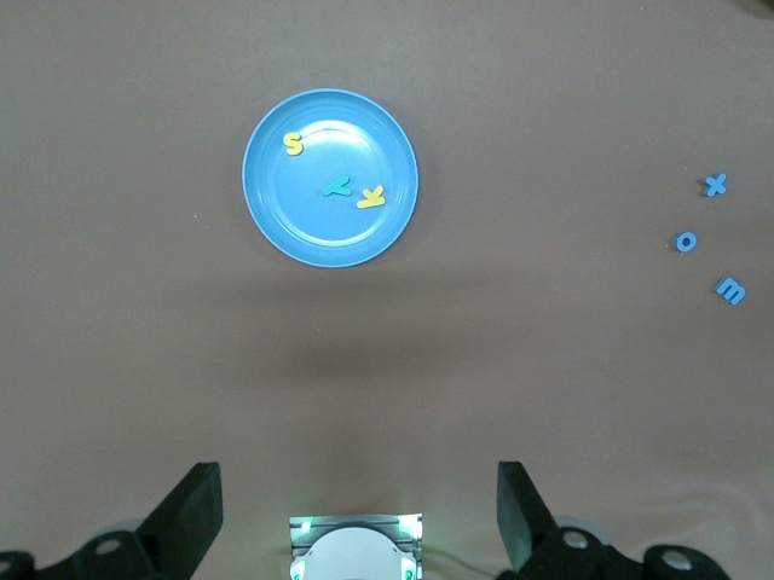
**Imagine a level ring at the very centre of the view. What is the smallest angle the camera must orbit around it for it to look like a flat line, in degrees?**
74

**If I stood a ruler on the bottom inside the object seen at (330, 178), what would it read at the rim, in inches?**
0.7

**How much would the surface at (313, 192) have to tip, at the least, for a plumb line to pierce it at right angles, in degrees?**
2

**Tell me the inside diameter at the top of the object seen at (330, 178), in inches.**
7.3

